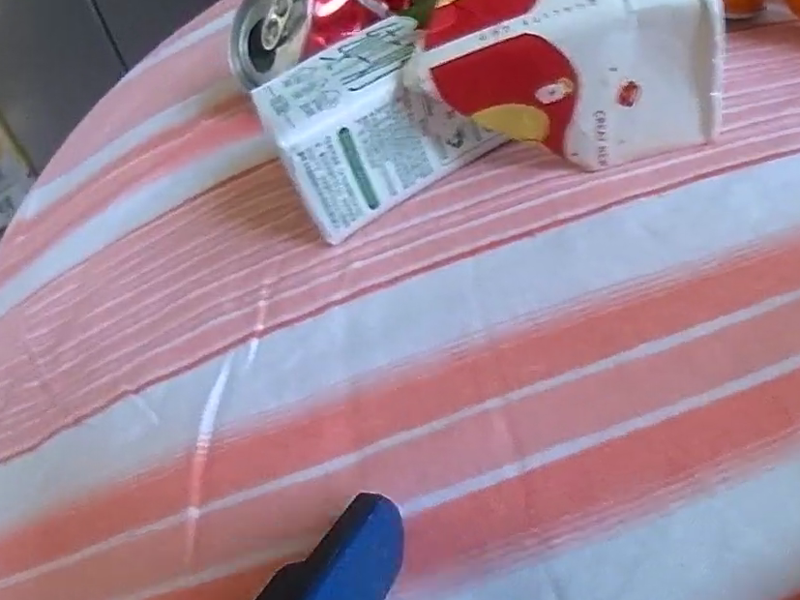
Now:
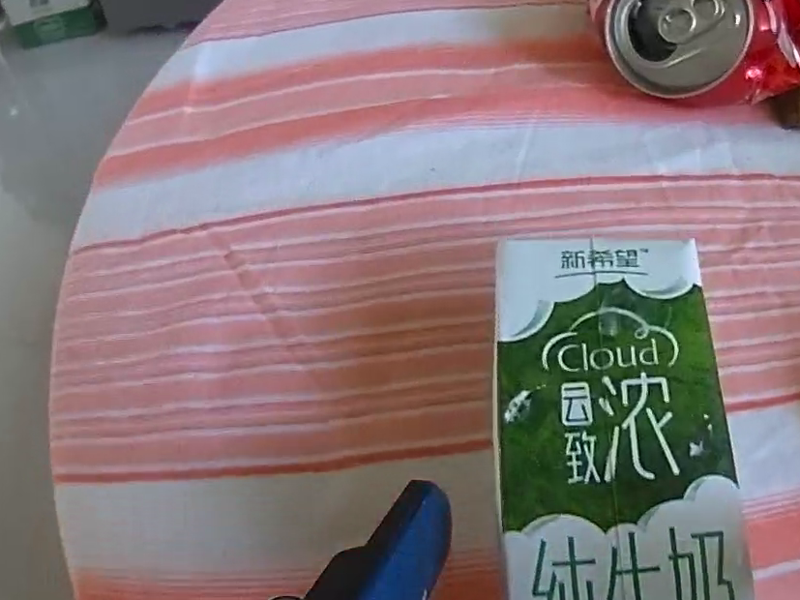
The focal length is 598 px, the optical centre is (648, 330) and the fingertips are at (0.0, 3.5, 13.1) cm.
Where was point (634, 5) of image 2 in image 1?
[248, 34]
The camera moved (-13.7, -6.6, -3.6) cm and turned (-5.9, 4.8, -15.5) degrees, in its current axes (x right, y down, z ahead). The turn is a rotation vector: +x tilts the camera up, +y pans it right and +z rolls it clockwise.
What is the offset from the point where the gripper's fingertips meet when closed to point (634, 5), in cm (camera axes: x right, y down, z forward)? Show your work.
Same point in image 1: (248, 34)
Lens distortion: too large to triangulate
Depth by eye ≈ 19.6 cm
Right of the camera ≈ -0.5 cm
Down from the camera ≈ -11.9 cm
From the fingertips = (right, down, depth) - fingertips = (-0.5, -11.9, 19.6) - (0.0, 3.5, 13.1) = (-0.5, -15.4, 6.5) cm
Would the fingertips close on that exact spot? no
